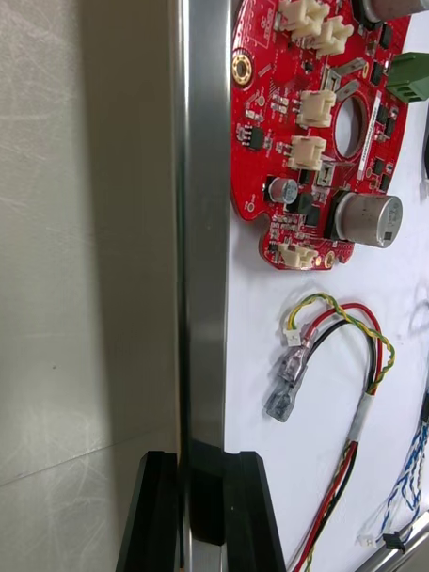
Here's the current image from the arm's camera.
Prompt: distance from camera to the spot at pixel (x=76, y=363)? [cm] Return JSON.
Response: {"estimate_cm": 10.4}

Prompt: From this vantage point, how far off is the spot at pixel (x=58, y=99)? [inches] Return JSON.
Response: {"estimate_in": 3.3}

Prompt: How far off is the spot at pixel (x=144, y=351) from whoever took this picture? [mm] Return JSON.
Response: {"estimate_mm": 115}

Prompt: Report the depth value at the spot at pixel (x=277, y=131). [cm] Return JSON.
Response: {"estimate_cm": 11.8}

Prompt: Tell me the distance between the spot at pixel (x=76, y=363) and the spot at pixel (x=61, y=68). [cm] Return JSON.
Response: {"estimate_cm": 7.5}

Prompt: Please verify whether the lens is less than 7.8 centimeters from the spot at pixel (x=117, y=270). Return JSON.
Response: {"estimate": false}

